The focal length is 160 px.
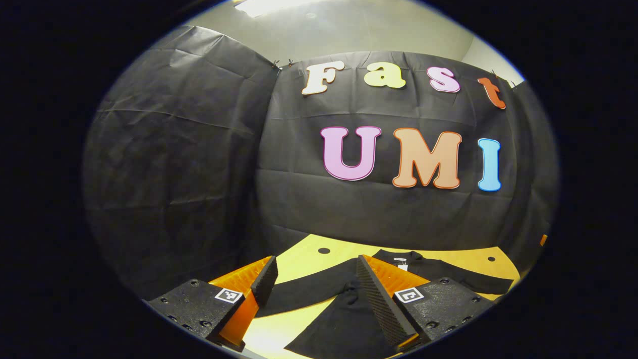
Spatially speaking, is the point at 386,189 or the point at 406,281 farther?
the point at 386,189

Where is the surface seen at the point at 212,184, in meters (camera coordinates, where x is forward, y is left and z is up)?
(0.621, 0.495, -0.026)

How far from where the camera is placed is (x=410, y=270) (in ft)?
1.339

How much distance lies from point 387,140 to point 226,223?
2.984 ft

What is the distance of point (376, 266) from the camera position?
109mm

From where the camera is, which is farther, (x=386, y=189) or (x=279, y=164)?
(x=279, y=164)

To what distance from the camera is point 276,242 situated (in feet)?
2.962

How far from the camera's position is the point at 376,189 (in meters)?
0.692

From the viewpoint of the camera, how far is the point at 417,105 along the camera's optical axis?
59.5 centimetres

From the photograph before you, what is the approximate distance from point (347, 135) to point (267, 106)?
0.631m

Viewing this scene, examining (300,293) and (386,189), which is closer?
(300,293)

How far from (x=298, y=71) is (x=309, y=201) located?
3.401 ft

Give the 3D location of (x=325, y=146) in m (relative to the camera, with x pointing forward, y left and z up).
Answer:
(0.807, -0.031, 0.190)

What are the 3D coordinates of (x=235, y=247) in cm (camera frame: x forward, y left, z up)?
(71.8, 46.1, -42.1)

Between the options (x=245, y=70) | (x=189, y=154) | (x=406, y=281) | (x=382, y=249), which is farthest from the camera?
(x=245, y=70)

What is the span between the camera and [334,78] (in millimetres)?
780

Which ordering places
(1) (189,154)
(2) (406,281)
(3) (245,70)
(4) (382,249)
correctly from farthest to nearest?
(3) (245,70) → (4) (382,249) → (1) (189,154) → (2) (406,281)

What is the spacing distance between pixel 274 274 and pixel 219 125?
0.806m

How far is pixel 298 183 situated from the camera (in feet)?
2.782

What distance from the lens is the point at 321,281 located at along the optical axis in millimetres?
390

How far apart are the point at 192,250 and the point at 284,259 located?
1.383 ft

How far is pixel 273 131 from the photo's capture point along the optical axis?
92.7cm

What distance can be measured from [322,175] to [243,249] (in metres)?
0.668
